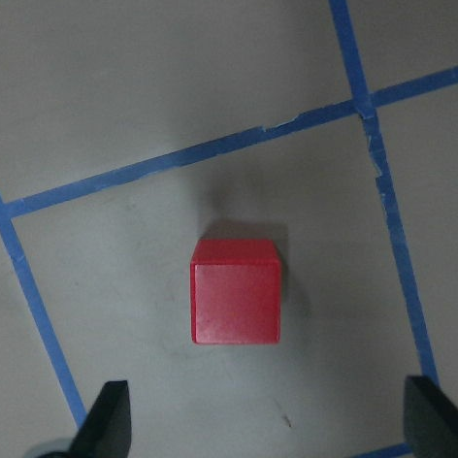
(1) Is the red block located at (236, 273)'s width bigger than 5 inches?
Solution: Nope.
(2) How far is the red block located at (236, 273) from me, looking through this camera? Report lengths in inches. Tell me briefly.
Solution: Estimated at 9 inches.
